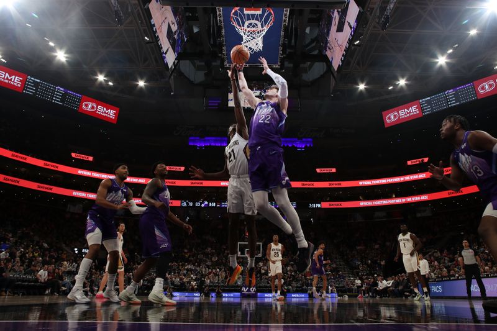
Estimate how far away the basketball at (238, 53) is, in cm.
484.8
